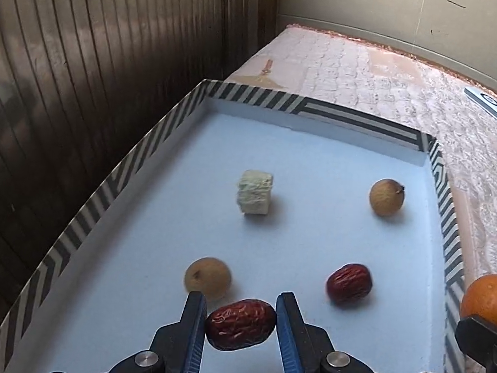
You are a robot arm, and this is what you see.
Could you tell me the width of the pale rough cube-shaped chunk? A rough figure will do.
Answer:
21 millimeters.
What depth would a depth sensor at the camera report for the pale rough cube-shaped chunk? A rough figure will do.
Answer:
187 millimeters.
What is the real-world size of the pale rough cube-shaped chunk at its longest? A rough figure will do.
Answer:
29 millimeters.
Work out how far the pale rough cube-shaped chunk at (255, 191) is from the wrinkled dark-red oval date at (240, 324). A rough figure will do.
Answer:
99 millimeters.
